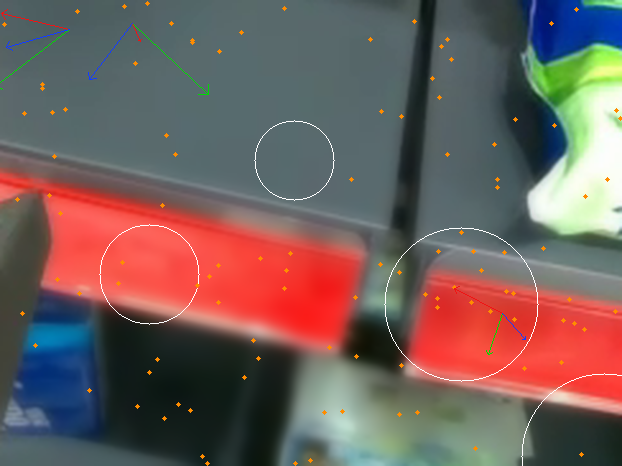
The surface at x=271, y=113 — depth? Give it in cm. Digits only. 31.4
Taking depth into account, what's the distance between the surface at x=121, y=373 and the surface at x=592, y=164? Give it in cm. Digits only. 49.6
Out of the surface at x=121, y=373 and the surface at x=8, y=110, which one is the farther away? surface at x=121, y=373
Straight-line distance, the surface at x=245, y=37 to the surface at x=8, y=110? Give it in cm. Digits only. 9.9
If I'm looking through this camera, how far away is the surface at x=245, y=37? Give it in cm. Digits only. 33.9
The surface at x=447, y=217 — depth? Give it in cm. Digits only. 29.6
